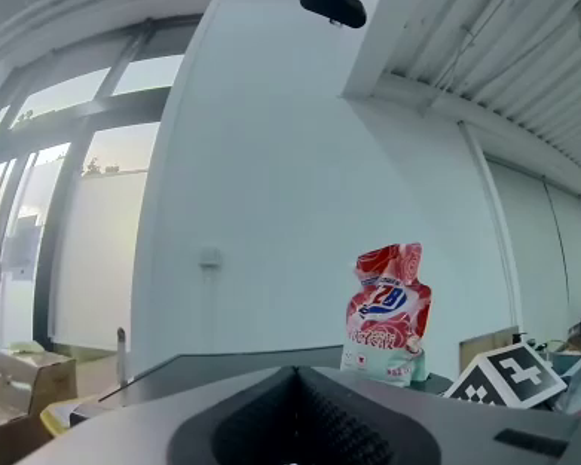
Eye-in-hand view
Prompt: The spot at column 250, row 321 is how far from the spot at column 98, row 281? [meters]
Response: around 1.14m

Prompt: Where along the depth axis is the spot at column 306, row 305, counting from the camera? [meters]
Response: around 1.03m

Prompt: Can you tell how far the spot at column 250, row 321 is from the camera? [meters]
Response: around 0.97m

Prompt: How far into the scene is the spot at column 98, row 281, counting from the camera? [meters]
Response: around 1.22m

